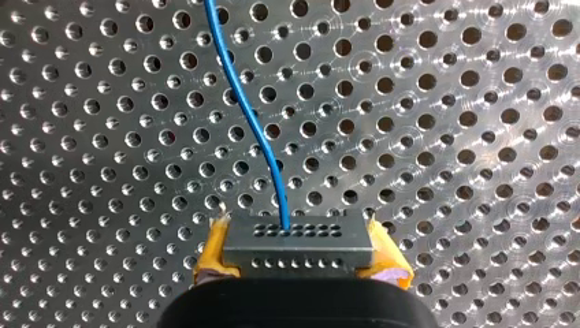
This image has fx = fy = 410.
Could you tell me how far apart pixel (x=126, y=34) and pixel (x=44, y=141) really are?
Taking depth into account, pixel (x=126, y=34) and pixel (x=44, y=141) are 8.3 cm apart.
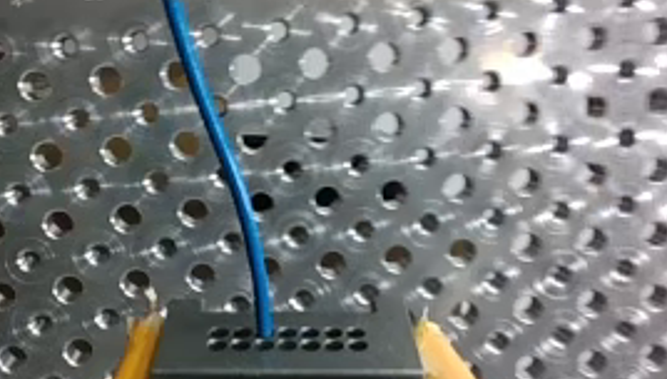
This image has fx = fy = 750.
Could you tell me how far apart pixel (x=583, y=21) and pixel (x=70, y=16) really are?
Taking depth into account, pixel (x=583, y=21) and pixel (x=70, y=16) are 14.6 cm apart.
